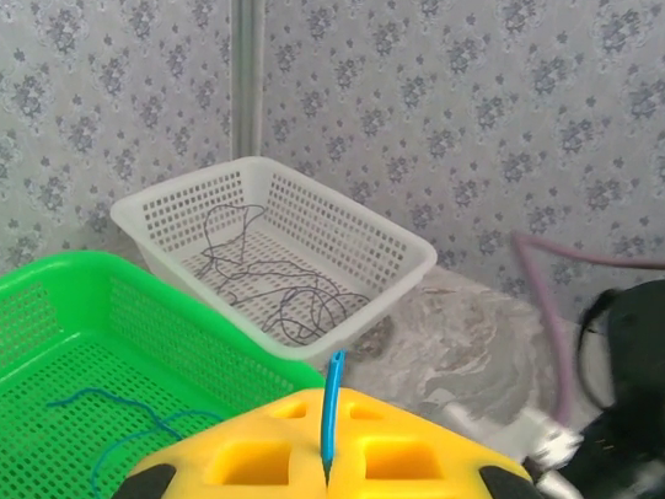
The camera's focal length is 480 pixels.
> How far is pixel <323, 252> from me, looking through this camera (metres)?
Looks like 0.702 metres.
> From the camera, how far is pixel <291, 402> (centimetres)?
Roughly 8.4 centimetres from the viewpoint.
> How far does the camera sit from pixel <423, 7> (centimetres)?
Roughly 65.0 centimetres.
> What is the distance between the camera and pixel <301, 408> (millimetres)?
Its depth is about 82 millimetres.
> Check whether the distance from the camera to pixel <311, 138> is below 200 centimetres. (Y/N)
Y
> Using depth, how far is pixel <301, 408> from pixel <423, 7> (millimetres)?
My estimate is 683 millimetres.
